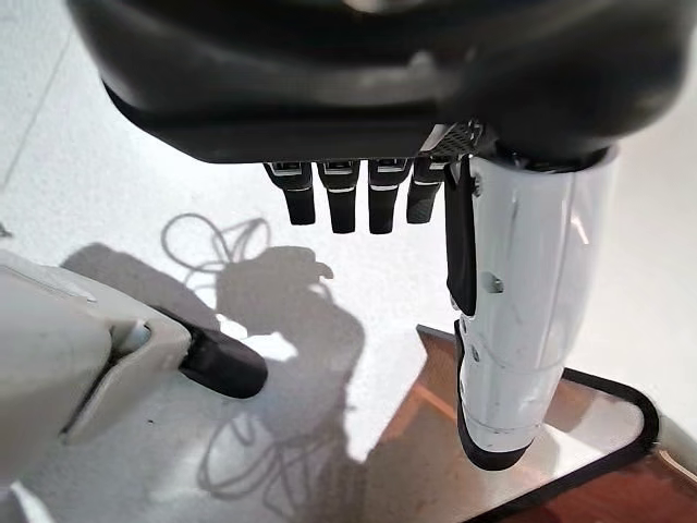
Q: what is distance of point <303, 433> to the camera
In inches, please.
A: around 18.3 inches
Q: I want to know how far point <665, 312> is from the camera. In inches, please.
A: around 29.9 inches
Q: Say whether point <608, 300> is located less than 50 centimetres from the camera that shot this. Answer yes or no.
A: no
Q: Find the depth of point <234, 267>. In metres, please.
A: around 0.479 metres
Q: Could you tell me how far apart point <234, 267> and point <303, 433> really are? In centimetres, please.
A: around 23.8 centimetres
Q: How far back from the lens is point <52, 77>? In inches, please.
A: around 17.9 inches
